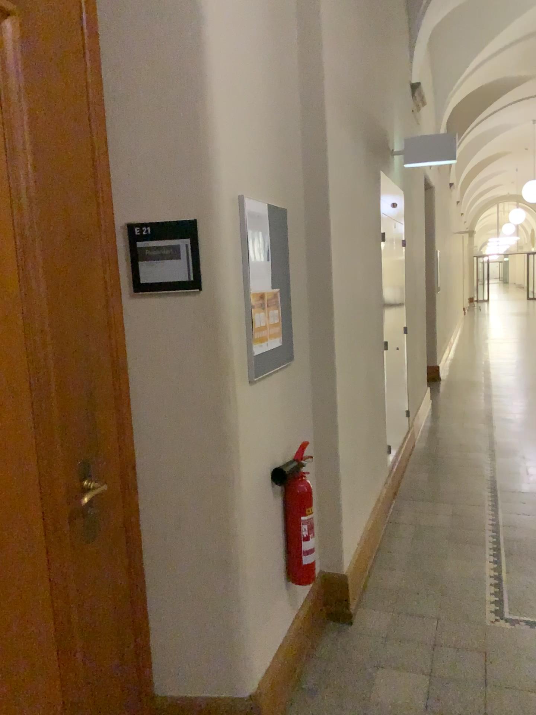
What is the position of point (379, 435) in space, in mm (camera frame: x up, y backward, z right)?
(-540, -3717, 709)

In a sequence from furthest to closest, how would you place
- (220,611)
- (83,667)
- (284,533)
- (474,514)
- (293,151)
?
(474,514) → (293,151) → (284,533) → (220,611) → (83,667)

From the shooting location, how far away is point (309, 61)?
245 cm

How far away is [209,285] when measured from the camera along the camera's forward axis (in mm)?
1788

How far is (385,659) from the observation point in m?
2.39

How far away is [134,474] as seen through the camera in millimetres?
1871

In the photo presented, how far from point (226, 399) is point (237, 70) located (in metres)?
1.05

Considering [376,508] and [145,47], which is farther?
[376,508]

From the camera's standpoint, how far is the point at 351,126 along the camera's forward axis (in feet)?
10.2

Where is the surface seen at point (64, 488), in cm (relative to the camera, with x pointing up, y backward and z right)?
(-36, -153, -52)

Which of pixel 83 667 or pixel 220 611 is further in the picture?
pixel 220 611

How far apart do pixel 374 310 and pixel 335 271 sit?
0.84 metres

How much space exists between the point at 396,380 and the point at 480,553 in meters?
1.67

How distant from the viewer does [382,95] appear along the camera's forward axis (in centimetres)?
386

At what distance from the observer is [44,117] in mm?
1491

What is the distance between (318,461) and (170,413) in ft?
3.20

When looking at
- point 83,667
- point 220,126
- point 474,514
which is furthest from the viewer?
point 474,514

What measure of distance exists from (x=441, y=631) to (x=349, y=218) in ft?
6.40

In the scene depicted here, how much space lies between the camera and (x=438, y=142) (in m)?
4.26

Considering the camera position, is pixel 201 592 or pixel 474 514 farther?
pixel 474 514

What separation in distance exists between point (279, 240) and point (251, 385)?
0.57 m

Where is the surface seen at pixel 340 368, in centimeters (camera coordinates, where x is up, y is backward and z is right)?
(-9, -285, 35)

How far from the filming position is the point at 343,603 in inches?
107
